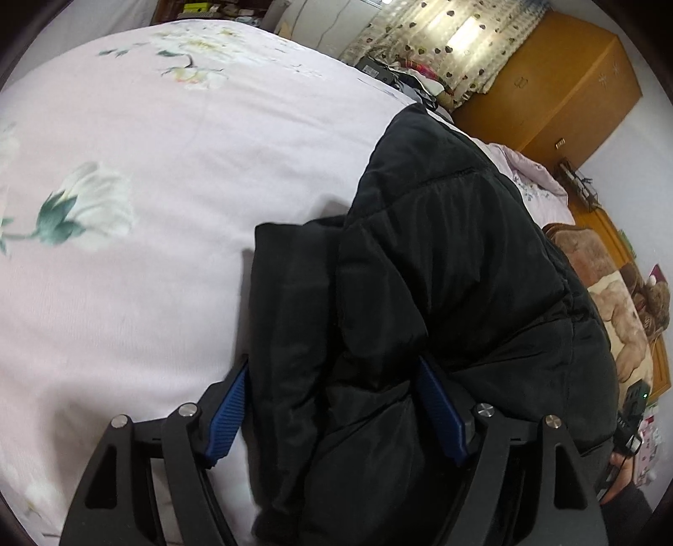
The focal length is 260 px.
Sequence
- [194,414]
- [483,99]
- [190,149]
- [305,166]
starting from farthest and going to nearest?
[483,99]
[305,166]
[190,149]
[194,414]

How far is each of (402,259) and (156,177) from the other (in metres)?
0.137

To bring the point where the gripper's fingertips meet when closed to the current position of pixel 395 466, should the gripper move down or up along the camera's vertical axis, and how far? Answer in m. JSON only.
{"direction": "down", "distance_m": 0.027}

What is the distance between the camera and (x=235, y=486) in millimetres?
75

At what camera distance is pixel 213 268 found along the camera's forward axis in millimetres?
112

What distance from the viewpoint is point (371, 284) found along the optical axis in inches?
3.79

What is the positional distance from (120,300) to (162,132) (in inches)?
4.90

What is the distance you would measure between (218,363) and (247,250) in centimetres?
5.9

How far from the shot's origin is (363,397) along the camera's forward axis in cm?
9.1

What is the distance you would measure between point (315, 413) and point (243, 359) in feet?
0.121

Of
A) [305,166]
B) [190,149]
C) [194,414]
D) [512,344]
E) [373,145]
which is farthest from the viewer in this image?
[373,145]

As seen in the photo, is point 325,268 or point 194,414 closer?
point 194,414

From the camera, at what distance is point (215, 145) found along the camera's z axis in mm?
146

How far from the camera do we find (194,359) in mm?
90

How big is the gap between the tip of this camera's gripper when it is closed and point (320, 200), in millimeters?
110

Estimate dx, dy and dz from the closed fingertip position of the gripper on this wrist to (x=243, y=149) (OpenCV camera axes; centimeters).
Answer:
(-6.4, -13.6, 2.9)

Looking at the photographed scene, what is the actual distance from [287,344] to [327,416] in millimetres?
34

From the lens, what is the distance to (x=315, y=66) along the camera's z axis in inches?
16.28

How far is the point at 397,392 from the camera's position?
0.095 metres

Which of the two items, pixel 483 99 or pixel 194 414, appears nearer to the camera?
pixel 194 414

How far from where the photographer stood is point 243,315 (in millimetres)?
111

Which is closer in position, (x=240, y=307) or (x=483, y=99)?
(x=240, y=307)

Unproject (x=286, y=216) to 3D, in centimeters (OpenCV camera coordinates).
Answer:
(-2.8, -4.5, 15.3)

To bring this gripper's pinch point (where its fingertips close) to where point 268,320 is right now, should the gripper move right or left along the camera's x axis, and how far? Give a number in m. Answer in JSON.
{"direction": "left", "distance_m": 0.026}

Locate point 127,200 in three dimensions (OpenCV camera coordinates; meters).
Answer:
(-0.105, -0.045, 0.096)

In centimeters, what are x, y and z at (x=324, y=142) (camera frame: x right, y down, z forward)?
(-0.7, -14.5, 22.7)

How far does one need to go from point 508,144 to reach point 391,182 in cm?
161.5
